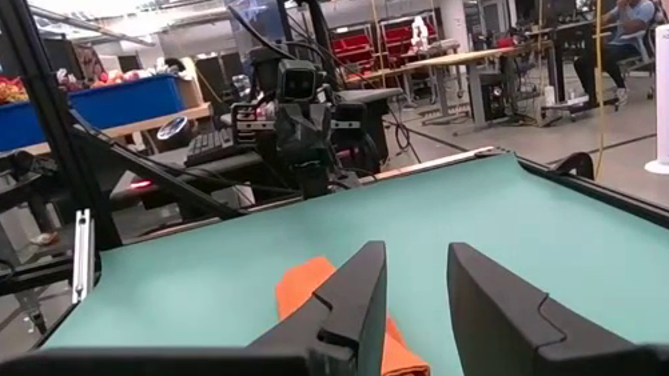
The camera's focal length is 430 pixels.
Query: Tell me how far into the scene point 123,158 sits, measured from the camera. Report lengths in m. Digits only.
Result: 0.758
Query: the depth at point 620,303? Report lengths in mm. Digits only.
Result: 333
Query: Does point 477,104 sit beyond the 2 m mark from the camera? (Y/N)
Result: Y
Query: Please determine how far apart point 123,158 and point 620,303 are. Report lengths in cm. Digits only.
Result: 74.1
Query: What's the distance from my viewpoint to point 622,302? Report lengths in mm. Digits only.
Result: 332
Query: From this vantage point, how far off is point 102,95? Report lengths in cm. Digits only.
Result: 177.9
